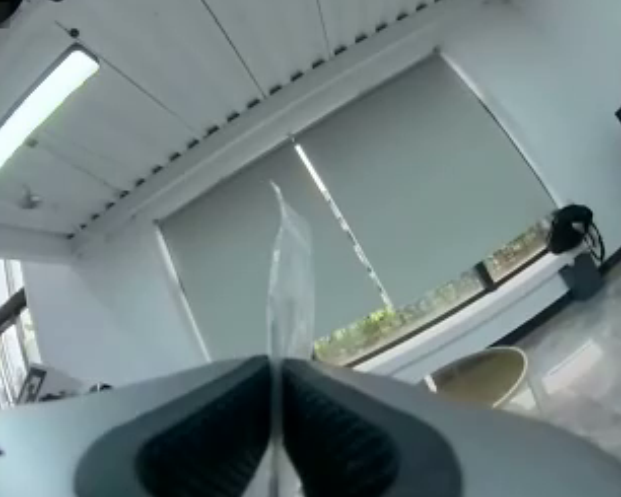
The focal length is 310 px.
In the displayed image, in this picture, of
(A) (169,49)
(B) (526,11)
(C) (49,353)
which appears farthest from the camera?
(C) (49,353)

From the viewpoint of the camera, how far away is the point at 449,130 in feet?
9.107

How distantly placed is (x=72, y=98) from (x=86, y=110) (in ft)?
0.557

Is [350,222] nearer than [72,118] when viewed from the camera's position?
No

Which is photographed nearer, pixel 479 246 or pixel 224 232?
pixel 479 246

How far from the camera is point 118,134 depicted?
7.362ft

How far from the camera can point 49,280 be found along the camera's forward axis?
131.97 inches

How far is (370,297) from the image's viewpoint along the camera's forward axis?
281.3 cm

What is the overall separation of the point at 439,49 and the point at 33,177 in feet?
14.077

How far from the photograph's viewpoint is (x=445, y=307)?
108.31 inches

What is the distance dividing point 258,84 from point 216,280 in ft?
6.636

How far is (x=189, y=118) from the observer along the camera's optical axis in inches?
100.25

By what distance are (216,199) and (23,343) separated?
14.209ft

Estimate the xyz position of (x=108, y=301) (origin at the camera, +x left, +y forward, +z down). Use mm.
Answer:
(2355, 3166, 672)

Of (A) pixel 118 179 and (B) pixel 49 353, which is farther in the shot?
(B) pixel 49 353

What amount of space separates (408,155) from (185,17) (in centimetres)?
227.7

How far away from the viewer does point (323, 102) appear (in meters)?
2.905

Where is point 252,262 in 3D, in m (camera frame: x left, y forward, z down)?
(0.580, 3.037, 0.148)

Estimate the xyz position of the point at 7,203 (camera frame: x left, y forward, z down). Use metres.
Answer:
(2.896, 2.108, -0.352)

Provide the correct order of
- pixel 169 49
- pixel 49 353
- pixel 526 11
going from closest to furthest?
pixel 169 49
pixel 526 11
pixel 49 353

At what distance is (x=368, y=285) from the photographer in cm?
282.7

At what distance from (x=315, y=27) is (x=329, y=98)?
0.776 m

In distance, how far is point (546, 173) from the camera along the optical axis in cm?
245.4
